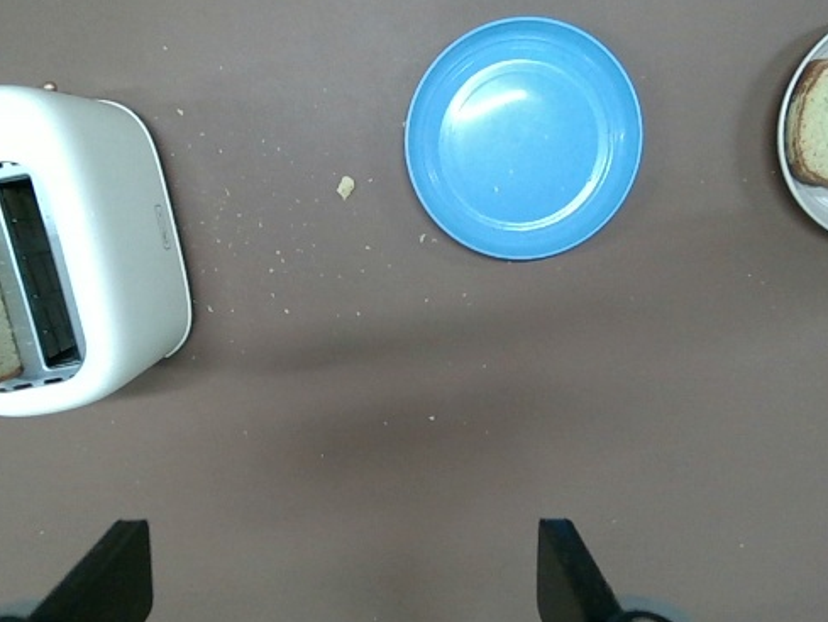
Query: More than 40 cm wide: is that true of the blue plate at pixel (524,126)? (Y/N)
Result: N
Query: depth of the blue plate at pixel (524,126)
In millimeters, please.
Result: Looks like 563 mm.
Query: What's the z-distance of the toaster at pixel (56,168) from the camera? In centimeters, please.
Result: 42.3 cm.
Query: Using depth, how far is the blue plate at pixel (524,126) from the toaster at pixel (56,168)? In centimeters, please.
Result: 36.5 cm or so.
